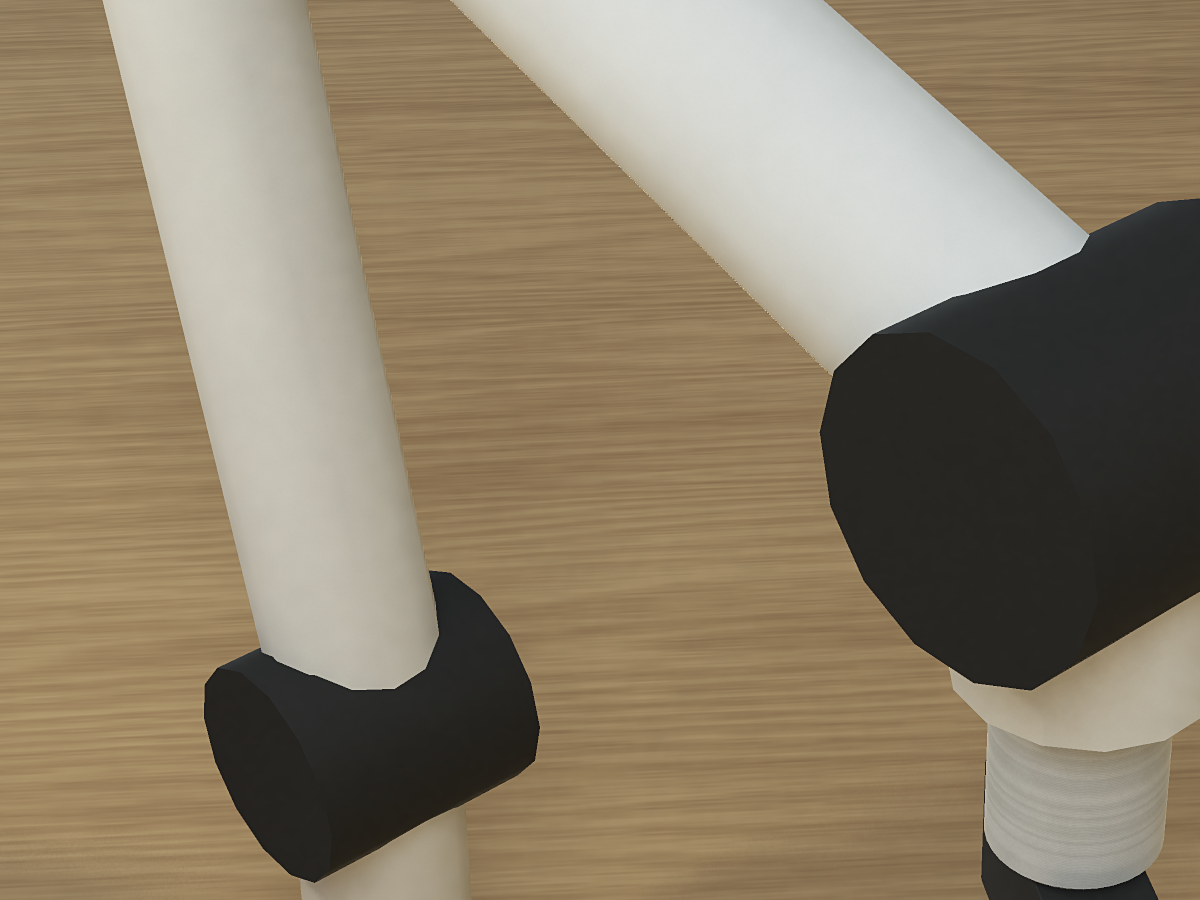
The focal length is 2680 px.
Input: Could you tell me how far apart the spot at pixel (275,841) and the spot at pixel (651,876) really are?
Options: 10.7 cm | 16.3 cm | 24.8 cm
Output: 24.8 cm
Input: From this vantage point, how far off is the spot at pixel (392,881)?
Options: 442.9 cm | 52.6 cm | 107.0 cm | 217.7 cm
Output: 107.0 cm
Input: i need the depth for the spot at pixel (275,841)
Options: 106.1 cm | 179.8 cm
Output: 106.1 cm
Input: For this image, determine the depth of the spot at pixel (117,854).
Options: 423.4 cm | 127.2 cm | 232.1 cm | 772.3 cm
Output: 127.2 cm
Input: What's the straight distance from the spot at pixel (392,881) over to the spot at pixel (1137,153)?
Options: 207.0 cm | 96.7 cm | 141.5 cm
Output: 96.7 cm
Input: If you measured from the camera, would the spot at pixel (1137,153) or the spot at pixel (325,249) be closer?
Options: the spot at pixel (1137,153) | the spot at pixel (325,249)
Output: the spot at pixel (325,249)
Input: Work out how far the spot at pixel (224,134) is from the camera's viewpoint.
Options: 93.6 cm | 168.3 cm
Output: 93.6 cm
